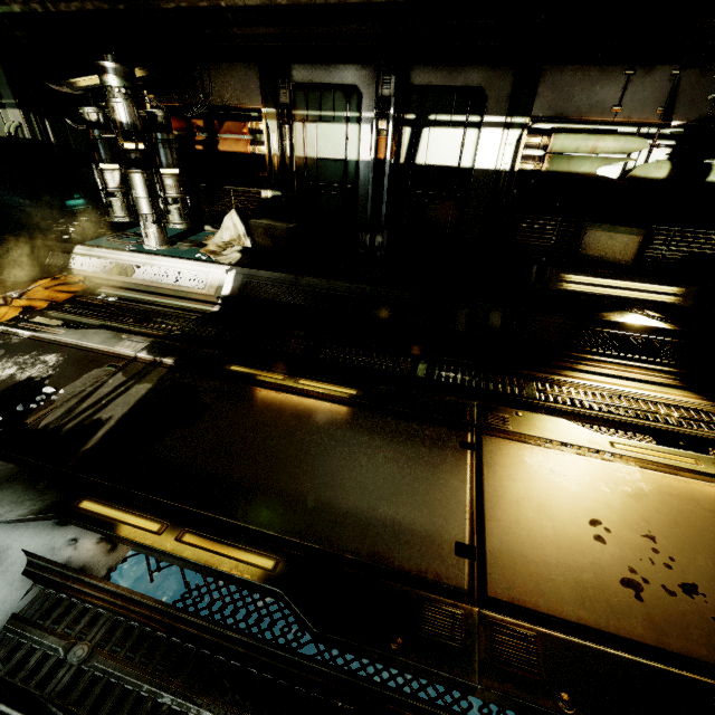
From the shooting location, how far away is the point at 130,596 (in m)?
1.88

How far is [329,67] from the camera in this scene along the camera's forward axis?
528cm

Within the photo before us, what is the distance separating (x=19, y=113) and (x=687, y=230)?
39.1 ft

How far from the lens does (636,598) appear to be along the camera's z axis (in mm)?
2012

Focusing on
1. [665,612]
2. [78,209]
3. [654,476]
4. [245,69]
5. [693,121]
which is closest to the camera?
[665,612]

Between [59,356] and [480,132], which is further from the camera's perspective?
[480,132]

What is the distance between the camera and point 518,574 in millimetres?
2092

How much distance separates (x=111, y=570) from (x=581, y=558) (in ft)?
9.15

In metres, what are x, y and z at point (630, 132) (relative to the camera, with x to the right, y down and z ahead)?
(3.75, -3.09, 4.91)

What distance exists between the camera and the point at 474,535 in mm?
2291

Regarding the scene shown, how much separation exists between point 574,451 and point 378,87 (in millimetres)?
5353

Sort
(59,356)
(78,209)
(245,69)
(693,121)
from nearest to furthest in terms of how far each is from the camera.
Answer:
(59,356) < (693,121) < (245,69) < (78,209)

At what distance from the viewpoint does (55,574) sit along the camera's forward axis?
195cm

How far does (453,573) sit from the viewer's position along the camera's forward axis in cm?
208

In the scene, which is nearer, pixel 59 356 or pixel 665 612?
pixel 665 612

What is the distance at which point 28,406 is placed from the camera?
3.15 meters

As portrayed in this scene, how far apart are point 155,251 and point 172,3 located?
10.3ft

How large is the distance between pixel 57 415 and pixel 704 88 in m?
7.88

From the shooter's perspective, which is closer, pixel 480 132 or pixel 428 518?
pixel 428 518

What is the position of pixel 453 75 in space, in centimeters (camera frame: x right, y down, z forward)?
(132, -390, 495)

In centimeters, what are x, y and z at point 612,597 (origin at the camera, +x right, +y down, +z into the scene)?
(144, 135, 201)

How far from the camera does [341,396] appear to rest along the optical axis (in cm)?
340

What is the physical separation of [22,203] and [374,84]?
27.2 feet
